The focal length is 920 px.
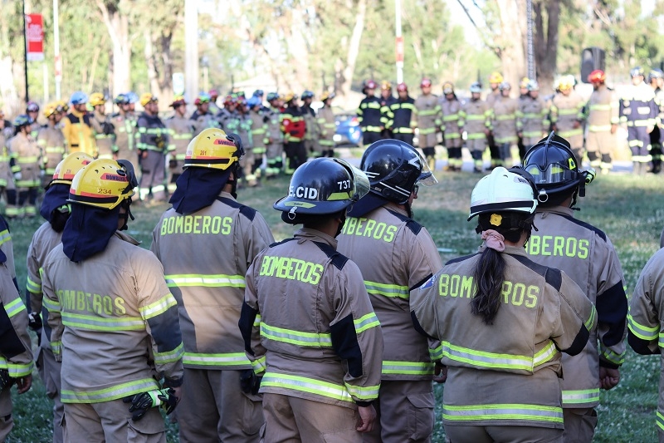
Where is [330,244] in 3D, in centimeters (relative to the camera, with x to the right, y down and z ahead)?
(-1, 11, 452)

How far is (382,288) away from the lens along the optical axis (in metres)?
5.21

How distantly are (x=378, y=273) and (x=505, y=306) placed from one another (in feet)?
4.03

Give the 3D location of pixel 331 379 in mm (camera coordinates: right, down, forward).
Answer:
(-2, 751, 4371)

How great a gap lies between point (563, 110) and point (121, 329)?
673 inches

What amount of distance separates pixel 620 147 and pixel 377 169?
71.3ft

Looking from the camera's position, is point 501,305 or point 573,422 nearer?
point 501,305

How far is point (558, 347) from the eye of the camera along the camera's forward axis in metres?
4.19

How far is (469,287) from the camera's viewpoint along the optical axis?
4.15 m

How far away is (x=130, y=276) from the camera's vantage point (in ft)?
15.8

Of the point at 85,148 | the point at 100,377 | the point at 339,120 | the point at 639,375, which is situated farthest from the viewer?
the point at 339,120

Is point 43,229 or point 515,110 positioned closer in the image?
point 43,229

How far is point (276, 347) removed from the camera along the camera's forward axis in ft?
14.7

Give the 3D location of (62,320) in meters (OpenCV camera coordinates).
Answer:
(-1.47, 0.54, 5.02)

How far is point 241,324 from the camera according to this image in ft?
15.6

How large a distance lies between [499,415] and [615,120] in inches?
687

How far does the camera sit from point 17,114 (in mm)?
37406

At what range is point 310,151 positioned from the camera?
2439 cm

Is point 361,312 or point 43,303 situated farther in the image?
point 43,303

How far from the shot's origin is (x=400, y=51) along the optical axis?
3469cm

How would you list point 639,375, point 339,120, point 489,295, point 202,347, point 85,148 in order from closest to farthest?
point 489,295 < point 202,347 < point 639,375 < point 85,148 < point 339,120

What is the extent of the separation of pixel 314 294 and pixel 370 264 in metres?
0.93

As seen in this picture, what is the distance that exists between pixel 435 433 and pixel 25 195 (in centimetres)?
1342
